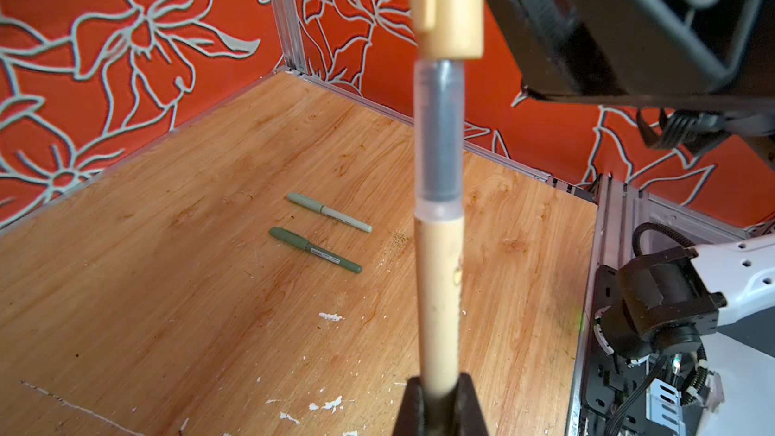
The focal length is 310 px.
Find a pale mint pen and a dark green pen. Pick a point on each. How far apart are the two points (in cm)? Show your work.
Pale mint pen: pixel (298, 198), depth ≈ 48.0 cm
Dark green pen: pixel (289, 237), depth ≈ 43.6 cm
Offset across the image ≈ 5.4 cm
Depth offset = 48.0 - 43.6 = 4.4 cm
Total distance = sqrt(offset across the image^2 + depth offset^2) = sqrt(5.4^2 + 4.4^2) = 7.0 cm
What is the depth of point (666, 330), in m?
0.310
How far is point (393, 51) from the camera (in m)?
0.649
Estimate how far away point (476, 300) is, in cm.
42.2
